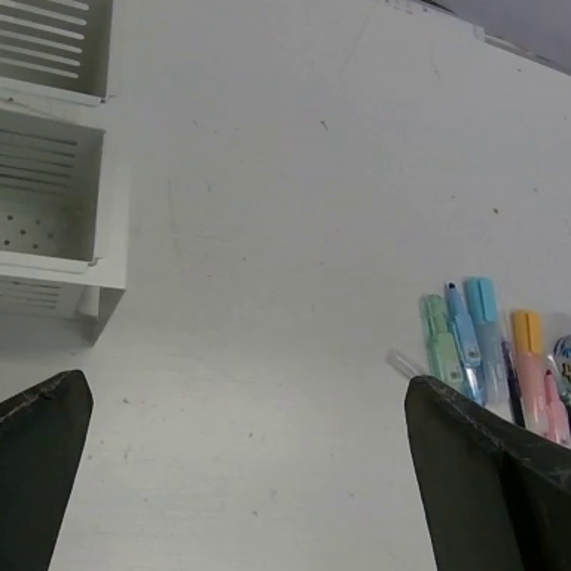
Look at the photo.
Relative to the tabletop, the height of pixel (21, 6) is 99 mm.
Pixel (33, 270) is 126 mm above the tabletop.
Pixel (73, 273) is 128 mm above the tabletop.
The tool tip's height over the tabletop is 268 mm.
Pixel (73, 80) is 38 mm above the tabletop.
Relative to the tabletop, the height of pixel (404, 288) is 0 mm.
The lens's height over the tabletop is 407 mm.
